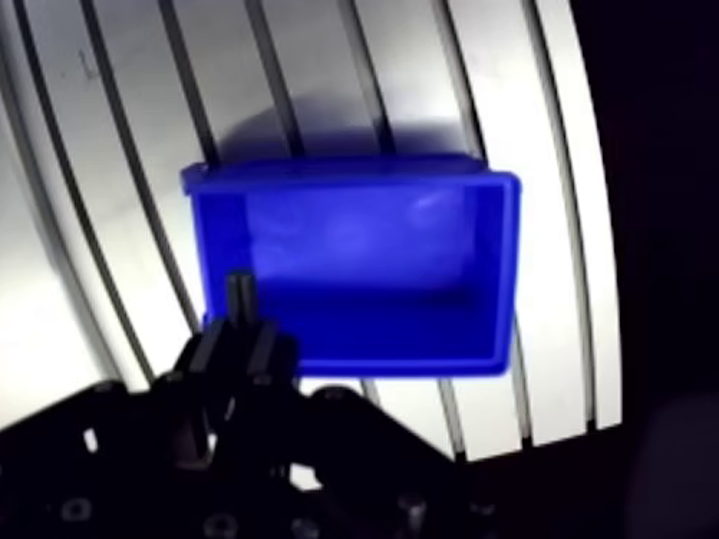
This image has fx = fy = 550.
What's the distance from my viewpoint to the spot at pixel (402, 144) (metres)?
0.305

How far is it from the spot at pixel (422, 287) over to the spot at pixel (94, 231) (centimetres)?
21.9

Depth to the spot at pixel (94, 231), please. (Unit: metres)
0.338

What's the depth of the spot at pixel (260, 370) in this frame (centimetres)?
13.7

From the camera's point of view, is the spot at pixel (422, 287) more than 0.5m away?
No.

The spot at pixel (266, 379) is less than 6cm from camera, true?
No.

